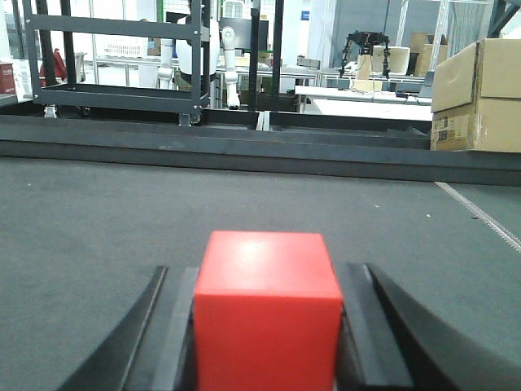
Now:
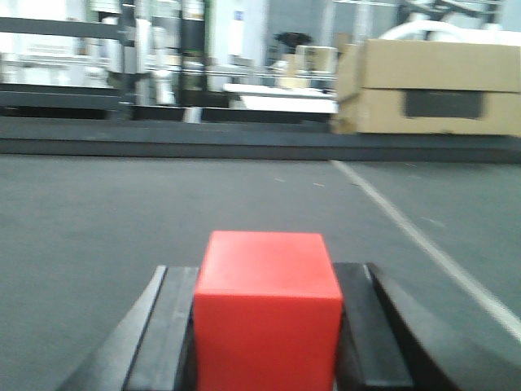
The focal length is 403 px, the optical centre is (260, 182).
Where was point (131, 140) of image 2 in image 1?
[207, 151]
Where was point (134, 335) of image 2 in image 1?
on the gripper
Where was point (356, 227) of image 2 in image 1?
[493, 282]
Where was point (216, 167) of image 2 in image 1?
[300, 185]
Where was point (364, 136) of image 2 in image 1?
[478, 155]
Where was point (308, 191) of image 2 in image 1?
[415, 223]
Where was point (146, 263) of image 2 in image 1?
hidden
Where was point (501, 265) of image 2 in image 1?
out of view
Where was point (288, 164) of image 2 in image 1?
[383, 184]
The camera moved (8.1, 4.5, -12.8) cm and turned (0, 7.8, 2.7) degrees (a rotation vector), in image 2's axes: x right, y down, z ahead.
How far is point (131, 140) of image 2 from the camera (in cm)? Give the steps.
In image 1: (207, 151)
Lens distortion: small
Without the rotation = (207, 151) rotated by (0, -7.8, -2.7) degrees = (148, 154)
Shift in x = 148 - 131 = 17 px
Pixels from centre = 148 - 260 = -112 px
Depth = (focal length · move right - pixels from centre · move ahead) / shift = (403 · 8.1 - (-112) · (-12.8)) / 17 = (3264.3 - 1433.6) / 17 = 1830.7 / 17 = 107.7 cm
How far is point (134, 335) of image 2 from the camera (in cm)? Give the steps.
In image 1: it moves with the camera, so can't triangulate
Estimated depth ≈ 8.7 cm
